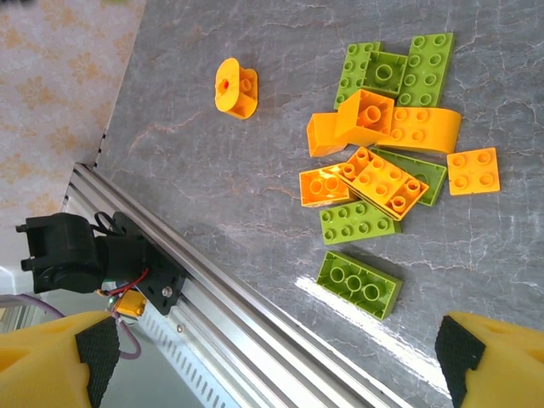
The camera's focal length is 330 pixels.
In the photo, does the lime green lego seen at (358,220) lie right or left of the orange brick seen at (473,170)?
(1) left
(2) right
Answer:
1
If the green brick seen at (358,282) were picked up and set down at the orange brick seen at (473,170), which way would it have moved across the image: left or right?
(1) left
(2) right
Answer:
2
